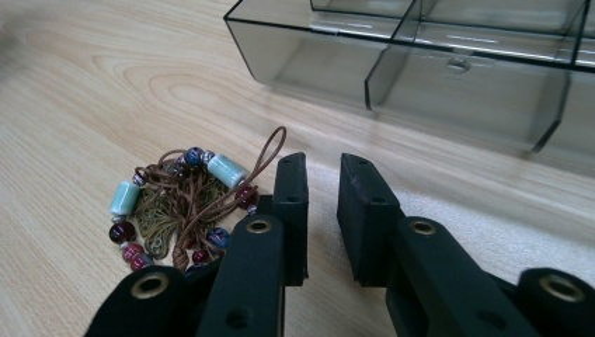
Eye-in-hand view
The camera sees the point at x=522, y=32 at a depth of 141 mm.
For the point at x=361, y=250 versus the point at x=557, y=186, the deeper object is the point at x=557, y=186.
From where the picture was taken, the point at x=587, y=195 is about 100 mm away.
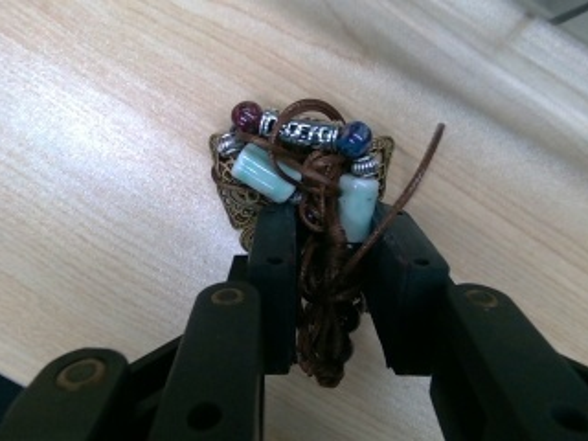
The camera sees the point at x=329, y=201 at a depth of 85 mm.
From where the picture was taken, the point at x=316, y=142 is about 83 mm away.
